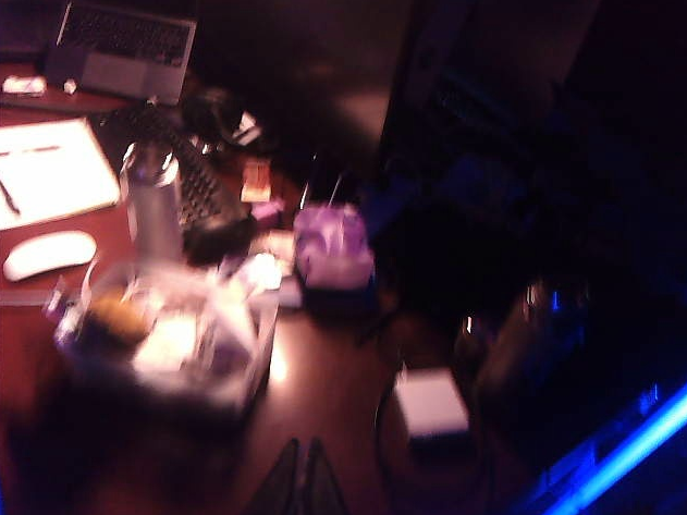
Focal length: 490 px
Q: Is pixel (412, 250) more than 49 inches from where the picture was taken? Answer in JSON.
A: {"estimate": false}
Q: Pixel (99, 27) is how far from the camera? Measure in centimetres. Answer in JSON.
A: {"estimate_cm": 114.5}
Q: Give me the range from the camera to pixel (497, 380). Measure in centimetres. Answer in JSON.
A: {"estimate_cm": 62.4}
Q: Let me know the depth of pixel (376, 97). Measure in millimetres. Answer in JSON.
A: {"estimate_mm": 726}
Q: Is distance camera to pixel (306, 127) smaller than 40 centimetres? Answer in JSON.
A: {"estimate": false}
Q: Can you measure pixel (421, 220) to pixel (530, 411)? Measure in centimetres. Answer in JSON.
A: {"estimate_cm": 40.9}
